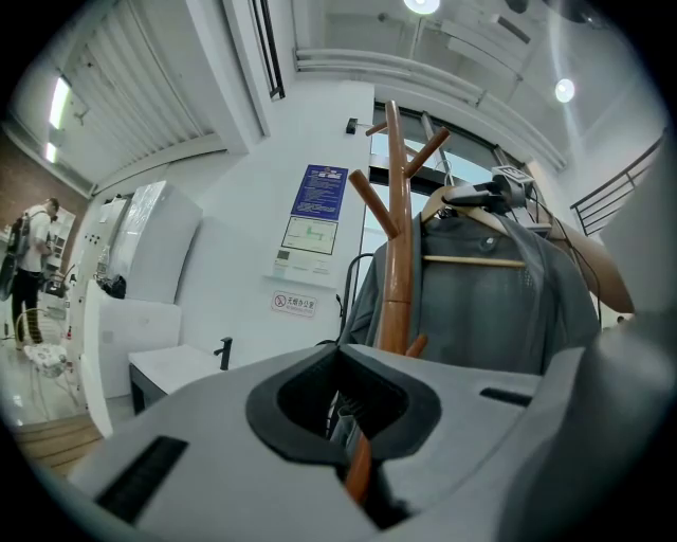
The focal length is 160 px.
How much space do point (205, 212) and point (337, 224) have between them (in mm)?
973

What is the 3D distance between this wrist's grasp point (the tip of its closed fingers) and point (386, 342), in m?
0.073

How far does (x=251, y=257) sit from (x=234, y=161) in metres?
0.941

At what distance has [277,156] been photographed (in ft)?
3.489

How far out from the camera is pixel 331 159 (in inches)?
41.81

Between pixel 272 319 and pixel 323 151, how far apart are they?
1.240 m

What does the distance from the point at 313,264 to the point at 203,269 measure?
2.339 ft

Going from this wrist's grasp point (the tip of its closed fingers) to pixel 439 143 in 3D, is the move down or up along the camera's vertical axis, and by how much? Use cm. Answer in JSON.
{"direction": "up", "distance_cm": 23.0}

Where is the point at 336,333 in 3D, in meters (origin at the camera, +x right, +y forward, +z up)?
(-0.003, 0.778, -0.339)

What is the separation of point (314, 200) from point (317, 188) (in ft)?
0.324

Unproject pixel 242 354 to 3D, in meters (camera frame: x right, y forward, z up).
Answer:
(-0.518, 0.734, -0.473)

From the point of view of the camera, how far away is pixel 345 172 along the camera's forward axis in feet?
3.377

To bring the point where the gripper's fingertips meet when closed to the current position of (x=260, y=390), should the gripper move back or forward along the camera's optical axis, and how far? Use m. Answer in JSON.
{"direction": "back", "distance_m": 0.055}

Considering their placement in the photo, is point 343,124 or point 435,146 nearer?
point 435,146

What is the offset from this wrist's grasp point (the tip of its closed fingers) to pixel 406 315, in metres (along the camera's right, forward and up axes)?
(0.069, 0.054, 0.000)

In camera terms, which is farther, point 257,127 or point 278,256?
point 257,127

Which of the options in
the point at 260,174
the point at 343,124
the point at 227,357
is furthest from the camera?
the point at 343,124

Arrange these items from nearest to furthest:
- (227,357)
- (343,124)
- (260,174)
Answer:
(227,357), (260,174), (343,124)

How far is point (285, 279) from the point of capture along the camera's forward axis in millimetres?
840

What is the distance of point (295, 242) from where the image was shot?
879mm

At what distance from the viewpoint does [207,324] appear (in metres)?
0.755

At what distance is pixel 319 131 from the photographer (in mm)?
1158

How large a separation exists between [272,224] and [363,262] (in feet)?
1.938

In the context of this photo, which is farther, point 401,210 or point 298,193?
point 298,193

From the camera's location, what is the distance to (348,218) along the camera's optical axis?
3.059 feet

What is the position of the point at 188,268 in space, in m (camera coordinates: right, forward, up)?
(-0.979, 0.824, -0.003)

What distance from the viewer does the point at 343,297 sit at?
0.815 meters
